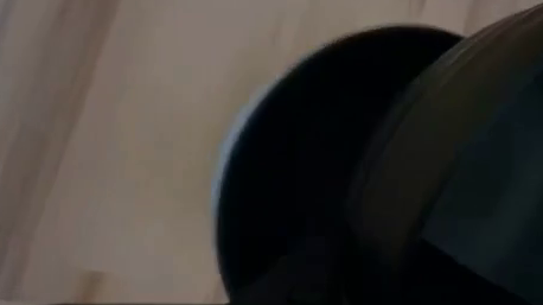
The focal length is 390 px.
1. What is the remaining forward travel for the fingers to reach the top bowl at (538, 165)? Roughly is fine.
3 cm.
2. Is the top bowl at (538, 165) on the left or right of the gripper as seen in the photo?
Right.
